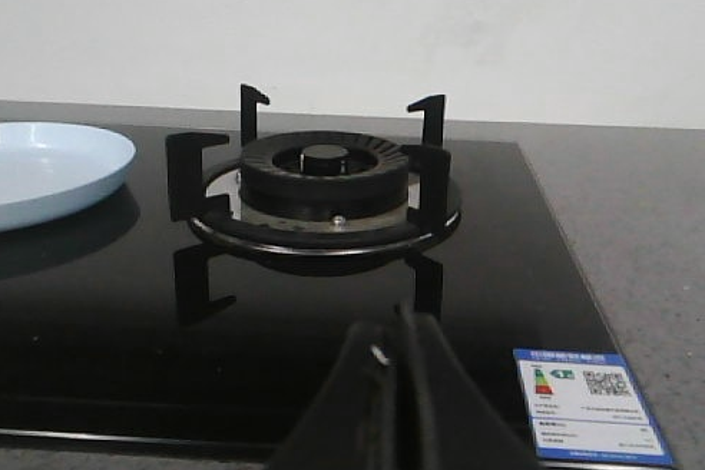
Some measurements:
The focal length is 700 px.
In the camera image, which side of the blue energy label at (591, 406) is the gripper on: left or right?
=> Left.
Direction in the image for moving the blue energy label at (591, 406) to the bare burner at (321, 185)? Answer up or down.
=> Up.
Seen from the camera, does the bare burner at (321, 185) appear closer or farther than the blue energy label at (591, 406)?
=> Farther.
